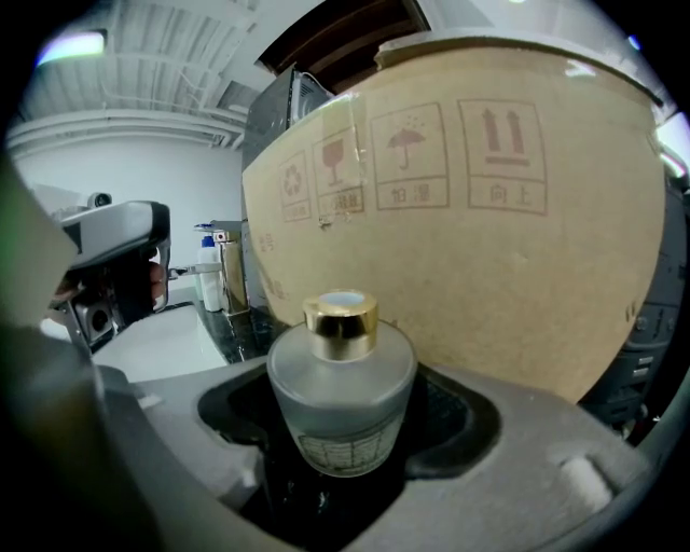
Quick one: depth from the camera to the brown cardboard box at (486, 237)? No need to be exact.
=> around 3 in
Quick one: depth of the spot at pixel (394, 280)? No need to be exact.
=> around 5 in
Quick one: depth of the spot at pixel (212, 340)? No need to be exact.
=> around 8 in
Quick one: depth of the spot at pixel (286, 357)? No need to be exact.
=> around 3 in
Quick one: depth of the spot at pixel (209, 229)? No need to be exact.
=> around 12 in
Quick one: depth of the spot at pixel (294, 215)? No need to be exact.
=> around 7 in
